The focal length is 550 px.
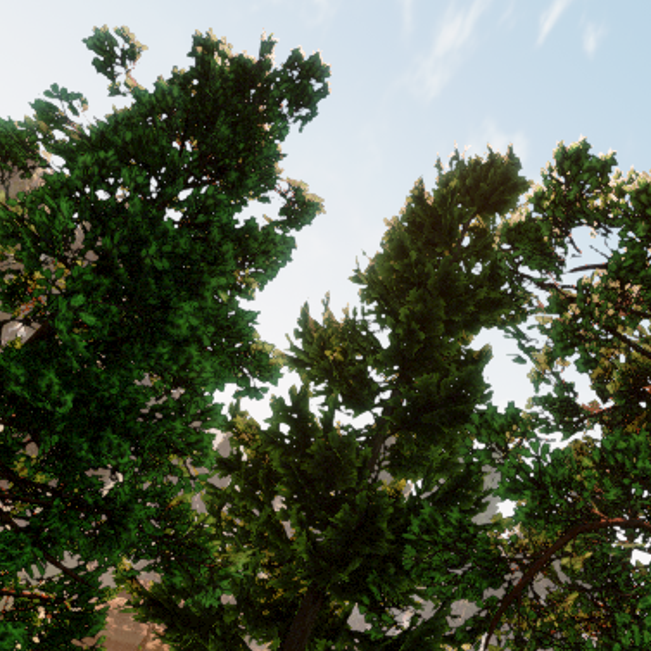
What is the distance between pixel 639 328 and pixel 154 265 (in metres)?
18.3

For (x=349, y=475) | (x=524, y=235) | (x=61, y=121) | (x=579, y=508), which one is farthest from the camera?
(x=524, y=235)

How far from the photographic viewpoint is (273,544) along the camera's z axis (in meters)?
16.0

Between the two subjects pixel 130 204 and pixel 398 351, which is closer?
pixel 130 204

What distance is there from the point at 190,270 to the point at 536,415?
15.0 meters

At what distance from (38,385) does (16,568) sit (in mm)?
2599

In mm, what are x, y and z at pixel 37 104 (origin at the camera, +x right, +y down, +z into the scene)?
(-4254, -3307, 9258)

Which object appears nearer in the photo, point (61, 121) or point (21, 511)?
point (61, 121)

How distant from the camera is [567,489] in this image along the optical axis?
1206 centimetres

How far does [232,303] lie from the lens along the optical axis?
464 inches

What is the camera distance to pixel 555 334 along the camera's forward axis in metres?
15.1

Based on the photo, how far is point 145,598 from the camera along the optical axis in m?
13.2

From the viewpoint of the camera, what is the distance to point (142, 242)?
9.24 m

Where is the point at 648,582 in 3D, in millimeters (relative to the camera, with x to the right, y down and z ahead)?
(6587, 5258, 10209)

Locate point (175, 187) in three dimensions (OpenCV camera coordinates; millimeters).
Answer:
(-2455, -2311, 9961)

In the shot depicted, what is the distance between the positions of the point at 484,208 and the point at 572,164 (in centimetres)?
797

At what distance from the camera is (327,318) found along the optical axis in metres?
17.9

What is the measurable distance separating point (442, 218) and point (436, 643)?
13.1 metres

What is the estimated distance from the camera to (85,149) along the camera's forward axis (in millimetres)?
9748

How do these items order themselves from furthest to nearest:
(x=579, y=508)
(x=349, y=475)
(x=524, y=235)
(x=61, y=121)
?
(x=524, y=235) > (x=349, y=475) > (x=579, y=508) > (x=61, y=121)

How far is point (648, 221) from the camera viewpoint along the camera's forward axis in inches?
508

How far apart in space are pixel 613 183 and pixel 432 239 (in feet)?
22.2

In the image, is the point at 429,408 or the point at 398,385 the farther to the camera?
the point at 398,385
